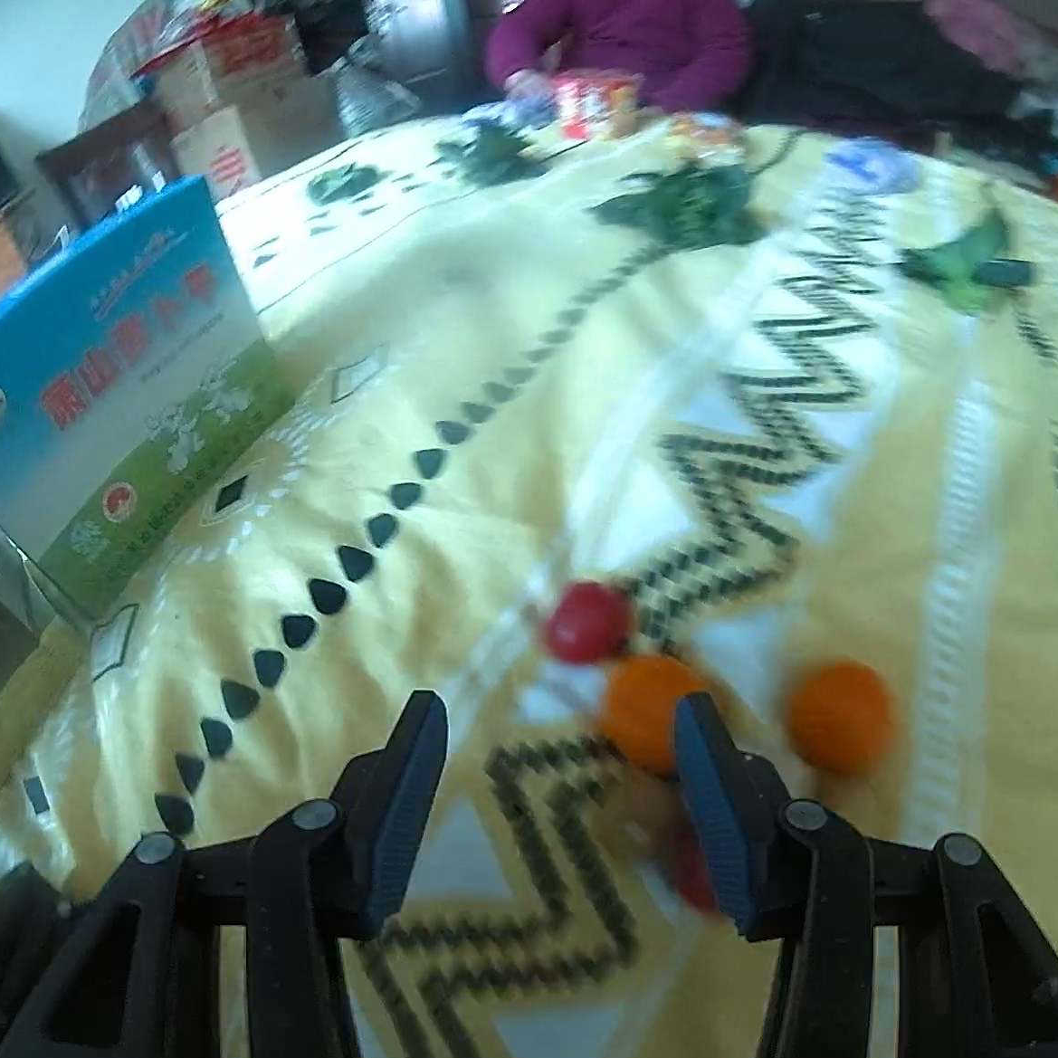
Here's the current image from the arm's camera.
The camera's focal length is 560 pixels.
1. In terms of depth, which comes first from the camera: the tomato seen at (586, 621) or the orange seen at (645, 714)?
the orange
